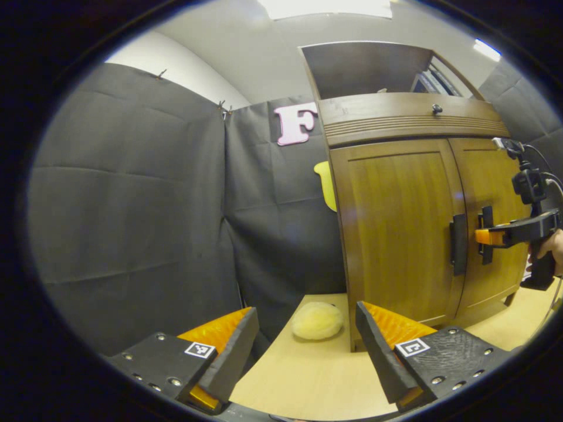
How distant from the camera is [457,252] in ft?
0.814

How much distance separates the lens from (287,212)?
38.15 inches

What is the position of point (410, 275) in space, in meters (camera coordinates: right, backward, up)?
(0.280, -0.321, -0.163)

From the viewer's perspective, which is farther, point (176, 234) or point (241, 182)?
point (241, 182)

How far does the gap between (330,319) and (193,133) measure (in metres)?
1.183

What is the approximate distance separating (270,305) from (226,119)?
1418mm

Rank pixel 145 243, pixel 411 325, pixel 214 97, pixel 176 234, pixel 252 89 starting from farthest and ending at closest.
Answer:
pixel 252 89 > pixel 214 97 > pixel 176 234 > pixel 145 243 > pixel 411 325

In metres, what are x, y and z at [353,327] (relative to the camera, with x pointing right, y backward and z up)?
(0.171, -0.359, -0.333)

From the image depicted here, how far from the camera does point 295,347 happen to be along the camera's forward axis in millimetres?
450

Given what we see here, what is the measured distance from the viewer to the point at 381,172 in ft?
1.132

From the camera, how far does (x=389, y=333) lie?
0.077m

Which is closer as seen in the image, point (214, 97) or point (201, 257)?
point (201, 257)

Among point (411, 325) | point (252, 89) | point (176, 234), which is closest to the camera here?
point (411, 325)

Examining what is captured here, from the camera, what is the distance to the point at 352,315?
361mm

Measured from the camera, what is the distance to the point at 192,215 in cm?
80.5

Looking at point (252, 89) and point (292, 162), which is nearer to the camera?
point (292, 162)

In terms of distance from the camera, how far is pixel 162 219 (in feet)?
2.171

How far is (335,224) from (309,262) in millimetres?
266

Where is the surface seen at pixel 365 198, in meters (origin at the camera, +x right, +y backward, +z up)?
(0.172, -0.358, 0.030)

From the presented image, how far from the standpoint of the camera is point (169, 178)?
732 mm

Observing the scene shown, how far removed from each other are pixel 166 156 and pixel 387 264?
0.964m

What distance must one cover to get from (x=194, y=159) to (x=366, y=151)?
851 millimetres

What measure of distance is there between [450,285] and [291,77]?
2.887 meters
